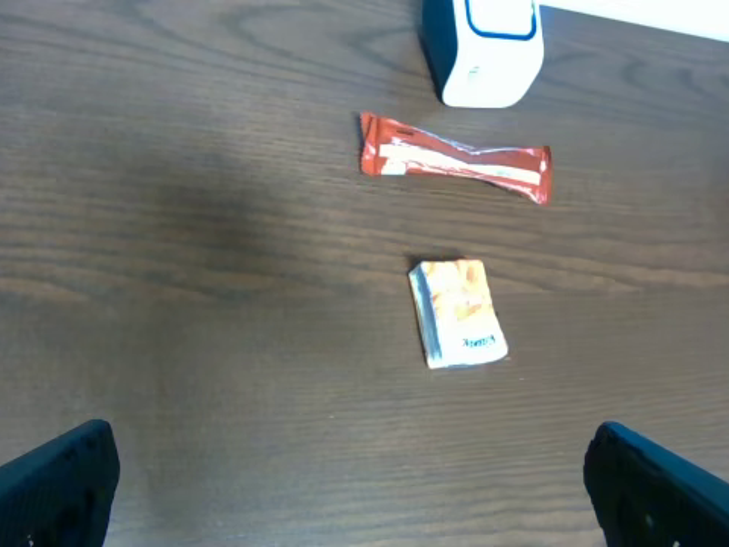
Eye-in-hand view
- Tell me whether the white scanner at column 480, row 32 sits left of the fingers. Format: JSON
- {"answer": false}
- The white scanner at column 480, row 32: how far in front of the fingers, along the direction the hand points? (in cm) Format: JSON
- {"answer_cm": 37.9}
